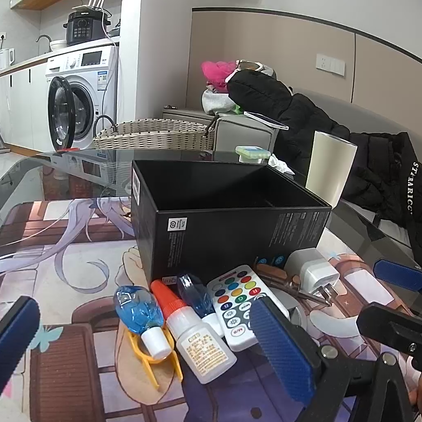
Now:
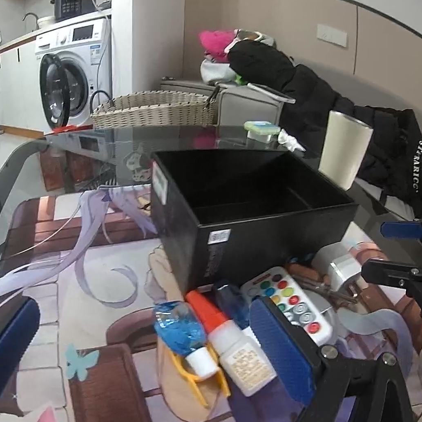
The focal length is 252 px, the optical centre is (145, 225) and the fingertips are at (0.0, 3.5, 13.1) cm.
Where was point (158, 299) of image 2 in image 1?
[124, 285]
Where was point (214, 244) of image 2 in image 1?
[173, 232]
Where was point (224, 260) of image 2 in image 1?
[185, 250]
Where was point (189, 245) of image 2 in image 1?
[151, 234]
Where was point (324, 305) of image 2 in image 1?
[292, 303]
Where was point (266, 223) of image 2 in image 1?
[226, 215]
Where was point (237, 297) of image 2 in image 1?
[197, 287]
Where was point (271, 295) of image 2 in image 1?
[234, 289]
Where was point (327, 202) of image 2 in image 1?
[297, 205]
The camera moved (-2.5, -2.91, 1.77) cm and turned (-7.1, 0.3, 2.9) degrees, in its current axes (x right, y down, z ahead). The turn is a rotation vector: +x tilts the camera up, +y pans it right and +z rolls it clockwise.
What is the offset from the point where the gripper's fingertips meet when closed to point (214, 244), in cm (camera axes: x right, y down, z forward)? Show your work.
Same point in image 1: (173, 232)
Lens distortion: small
Corrected for the turn = (173, 232) rotated by (7.1, -0.3, -2.9) degrees = (171, 199)
Shift in y = 199 − 244 = -45 px
Pixels from centre = 199 − 225 = -26 px
Depth = (focal length × move down − pixels from centre × move ahead) ÷ shift = (252 × (-2.91) − (-26) × 1.77) ÷ (-45) = (-733.32 − (-46.02)) ÷ (-45) = -687.3 ÷ (-45) = 15.3 cm
Right of the camera = (x − centre x) × depth ÷ focal length = (214 − 145) × 15.3 ÷ 252 = 4.2 cm
Down from the camera = (y − centre y) × depth ÷ focal length = (244 − 225) × 15.3 ÷ 252 = 1.2 cm
Offset = (right, down, depth) − fingertips = (4.2, 1.2, 15.3) − (0.0, 3.5, 13.1) = (4.2, -2.3, 2.2) cm
Is that point where the fingertips would close? no
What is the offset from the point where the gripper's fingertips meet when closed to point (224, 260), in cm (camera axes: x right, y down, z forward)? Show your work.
Same point in image 1: (185, 250)
Lens distortion: small
Corrected for the turn = (185, 250) rotated by (7.1, -0.3, -2.9) degrees = (184, 217)
Shift in y = 217 − 260 = -43 px
Pixels from centre = 217 − 225 = -8 px
Depth = (focal length × move down − pixels from centre × move ahead) ÷ shift = (252 × (-2.91) − (-8) × 1.77) ÷ (-43) = (-733.32 − (-14.16)) ÷ (-43) = -719.16 ÷ (-43) = 16.7 cm
Right of the camera ≈ 5.5 cm
Down from the camera ≈ 2.4 cm
Offset = (right, down, depth) − fingertips = (5.5, 2.4, 16.7) − (0.0, 3.5, 13.1) = (5.5, -1.1, 3.6) cm
Is that point where the fingertips would close? no
